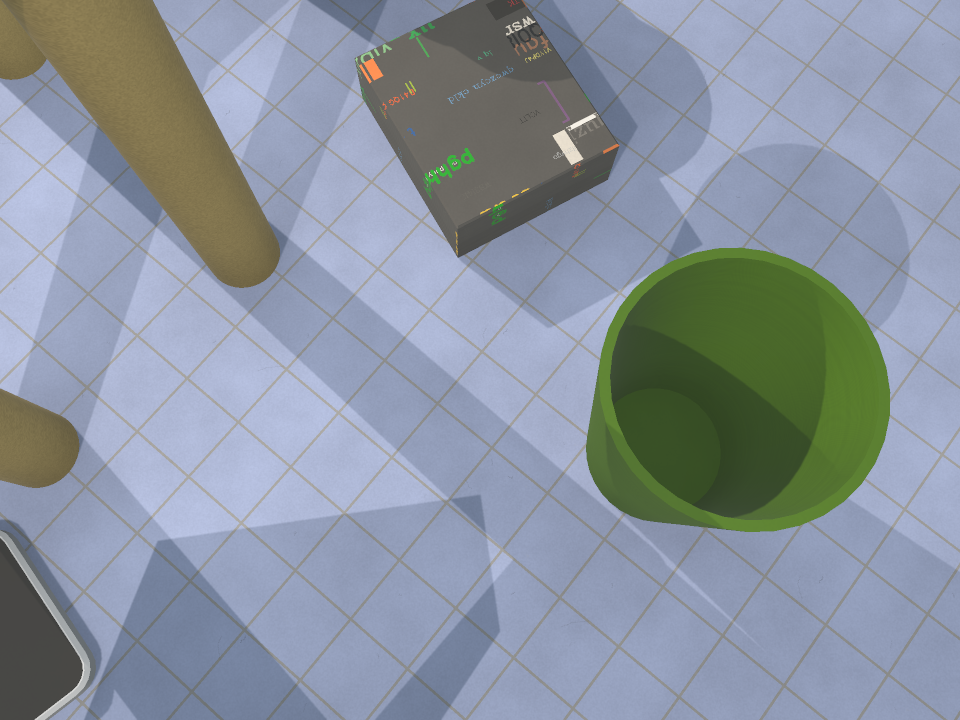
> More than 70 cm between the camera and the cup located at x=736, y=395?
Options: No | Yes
No
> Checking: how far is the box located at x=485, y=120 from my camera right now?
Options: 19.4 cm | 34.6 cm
34.6 cm
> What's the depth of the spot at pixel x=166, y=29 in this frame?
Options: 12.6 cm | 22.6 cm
22.6 cm
